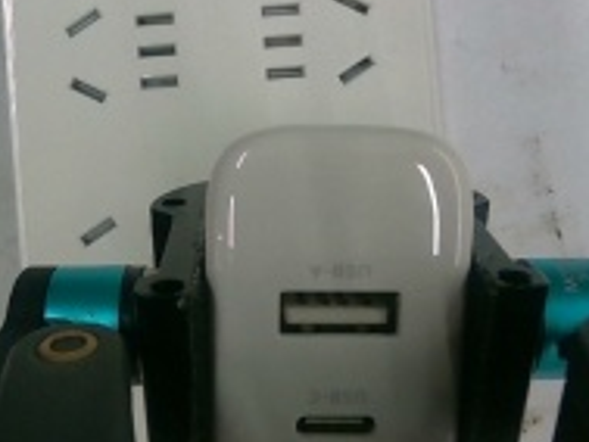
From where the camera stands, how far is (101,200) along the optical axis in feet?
0.436

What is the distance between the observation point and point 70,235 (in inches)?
5.20

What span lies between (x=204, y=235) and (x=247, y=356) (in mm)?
20

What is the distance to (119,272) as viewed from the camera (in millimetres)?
93

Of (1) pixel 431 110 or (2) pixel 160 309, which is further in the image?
(1) pixel 431 110

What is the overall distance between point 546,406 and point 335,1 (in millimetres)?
107

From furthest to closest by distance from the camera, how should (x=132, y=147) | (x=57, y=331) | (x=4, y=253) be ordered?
(x=4, y=253), (x=132, y=147), (x=57, y=331)

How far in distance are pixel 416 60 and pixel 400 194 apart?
0.054 m

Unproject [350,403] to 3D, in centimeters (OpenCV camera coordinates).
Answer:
(0.8, 2.5, 9.3)

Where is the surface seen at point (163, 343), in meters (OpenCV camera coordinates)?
(-0.016, 0.015, 0.083)

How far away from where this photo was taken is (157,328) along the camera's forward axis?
0.083 metres

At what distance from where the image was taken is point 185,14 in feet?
0.451

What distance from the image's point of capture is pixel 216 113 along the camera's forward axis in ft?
0.445

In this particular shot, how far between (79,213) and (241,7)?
52 mm

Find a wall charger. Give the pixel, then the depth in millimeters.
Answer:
[338,353], 92 millimeters

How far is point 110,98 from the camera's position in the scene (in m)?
0.135

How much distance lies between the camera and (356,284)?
0.092m
